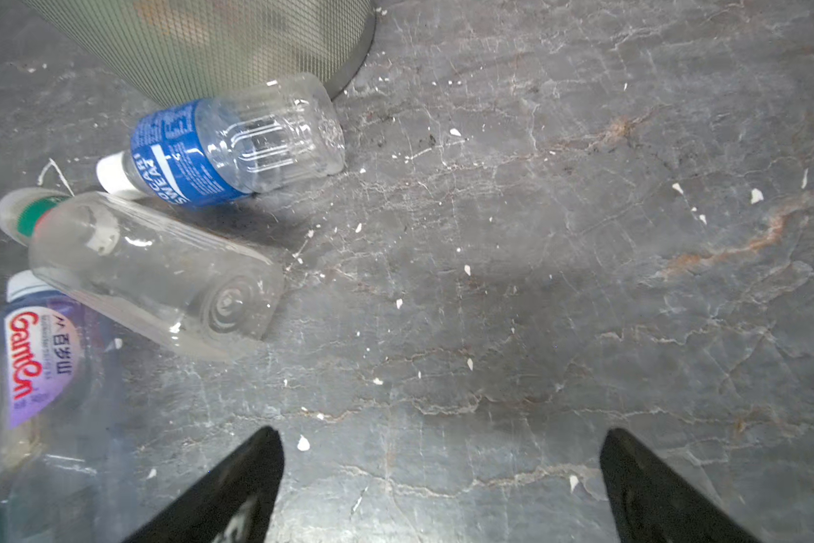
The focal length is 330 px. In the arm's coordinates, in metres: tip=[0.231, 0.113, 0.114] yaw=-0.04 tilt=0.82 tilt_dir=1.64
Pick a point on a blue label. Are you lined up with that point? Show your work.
Blue label: at (177, 170)
Going straight down, the gripper lands at: (462, 410)
Offset right in the image ≈ -0.173 m
Offset up in the image ≈ 0.135 m
Image right, in the arm's axes = (cos(yaw), sin(yaw)) = (cos(-0.04), sin(-0.04)) = (0.999, -0.040)
Image up, in the arm's axes = (-sin(yaw), cos(yaw)) = (0.040, 0.999)
Move = offset right × image right + offset up × image up = -0.173 × (0.999, -0.040) + 0.135 × (0.040, 0.999) = (-0.167, 0.142) m
Goal = tip + move = (0.231, 0.113) + (-0.167, 0.142) = (0.064, 0.255) m
Length of the move = √((-0.167)² + 0.142²) = 0.219 m
Lined up (within 0.02 m)? 0.219 ≥ 0.02, so no
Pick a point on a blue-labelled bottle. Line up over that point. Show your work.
Blue-labelled bottle: at (255, 139)
Going straight down, the gripper lands at: (462, 410)
Offset right in the image ≈ -0.122 m
Offset up in the image ≈ 0.151 m
Image right, in the arm's axes = (cos(yaw), sin(yaw)) = (cos(-0.04), sin(-0.04)) = (0.999, -0.040)
Image up, in the arm's axes = (-sin(yaw), cos(yaw)) = (0.040, 0.999)
Move = offset right × image right + offset up × image up = -0.122 × (0.999, -0.040) + 0.151 × (0.040, 0.999) = (-0.116, 0.156) m
Goal = tip + move = (0.231, 0.113) + (-0.116, 0.156) = (0.115, 0.269) m
Length of the move = √((-0.116)² + 0.156²) = 0.194 m
Lined up before moving (within 0.02 m)? 0.194 ≥ 0.02, so no
